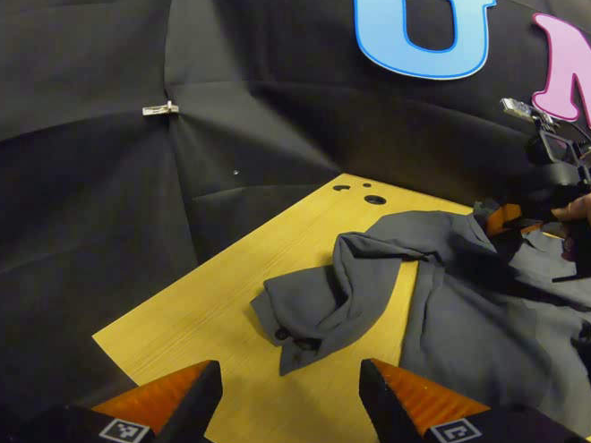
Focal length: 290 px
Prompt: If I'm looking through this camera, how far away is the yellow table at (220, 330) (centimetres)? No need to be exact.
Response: The depth is 29 centimetres.

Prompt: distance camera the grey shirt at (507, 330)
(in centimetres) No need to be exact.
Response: 28 centimetres from the camera.

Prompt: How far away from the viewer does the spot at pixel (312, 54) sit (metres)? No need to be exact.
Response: About 0.60 metres.

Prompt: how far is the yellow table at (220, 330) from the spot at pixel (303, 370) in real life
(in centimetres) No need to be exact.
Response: The distance is about 11 centimetres.

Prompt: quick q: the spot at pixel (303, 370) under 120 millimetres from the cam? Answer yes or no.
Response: no

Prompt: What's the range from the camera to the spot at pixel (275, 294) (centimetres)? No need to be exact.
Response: 32 centimetres or so.

